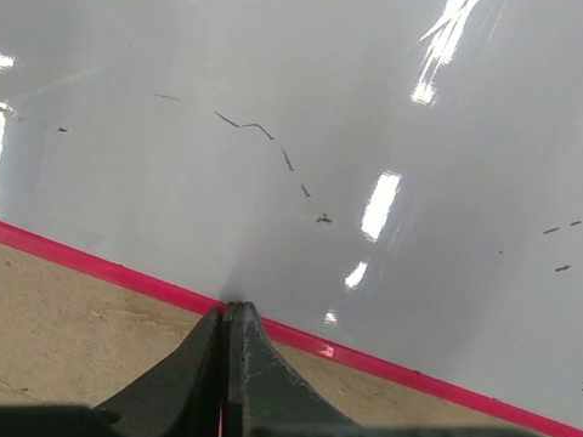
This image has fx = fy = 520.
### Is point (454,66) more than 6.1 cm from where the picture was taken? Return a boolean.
true

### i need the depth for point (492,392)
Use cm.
roughly 17.3 cm

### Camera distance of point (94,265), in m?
roughly 0.143 m

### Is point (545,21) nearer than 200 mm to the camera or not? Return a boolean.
true

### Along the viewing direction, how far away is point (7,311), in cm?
roughly 14.5 cm

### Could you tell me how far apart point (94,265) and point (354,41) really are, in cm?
roughly 9.2 cm

